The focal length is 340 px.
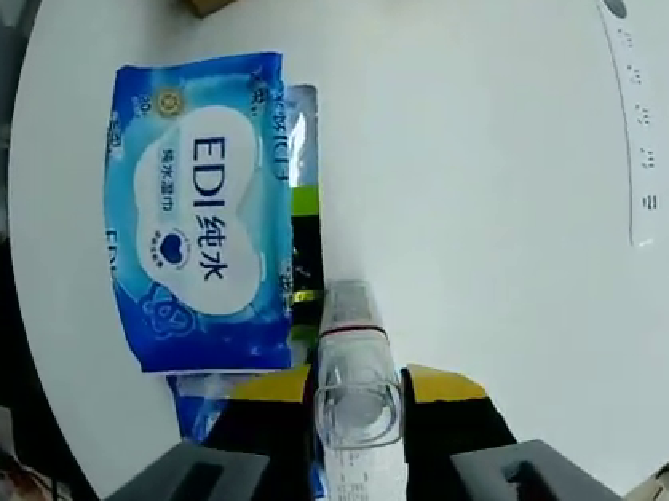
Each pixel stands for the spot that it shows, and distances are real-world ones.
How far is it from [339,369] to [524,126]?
8.12 inches

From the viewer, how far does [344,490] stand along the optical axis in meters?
0.167

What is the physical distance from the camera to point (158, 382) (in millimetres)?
222

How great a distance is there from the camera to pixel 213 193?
0.164m

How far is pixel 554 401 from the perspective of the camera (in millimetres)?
234

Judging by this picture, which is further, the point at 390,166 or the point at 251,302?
the point at 390,166

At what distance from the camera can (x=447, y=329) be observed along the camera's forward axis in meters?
0.220

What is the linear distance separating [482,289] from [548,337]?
3.18 inches

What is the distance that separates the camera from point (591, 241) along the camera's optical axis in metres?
0.214

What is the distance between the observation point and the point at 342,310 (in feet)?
0.524

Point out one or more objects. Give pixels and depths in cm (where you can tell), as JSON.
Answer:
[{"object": "clear plastic bottle", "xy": [358, 386]}, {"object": "white strip", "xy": [633, 107], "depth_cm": 19.7}, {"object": "blue wipes pack", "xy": [200, 232], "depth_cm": 16.7}]

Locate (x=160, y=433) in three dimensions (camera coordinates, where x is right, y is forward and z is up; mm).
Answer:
(-150, 229, -158)

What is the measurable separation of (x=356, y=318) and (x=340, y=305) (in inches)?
0.88

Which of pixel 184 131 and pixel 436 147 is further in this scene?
pixel 436 147

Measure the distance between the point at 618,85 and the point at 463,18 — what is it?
0.165m

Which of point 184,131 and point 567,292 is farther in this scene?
point 567,292

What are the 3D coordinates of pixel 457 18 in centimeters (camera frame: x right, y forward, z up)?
(8.7, 18.8, 16.6)

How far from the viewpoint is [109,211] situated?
16.4cm
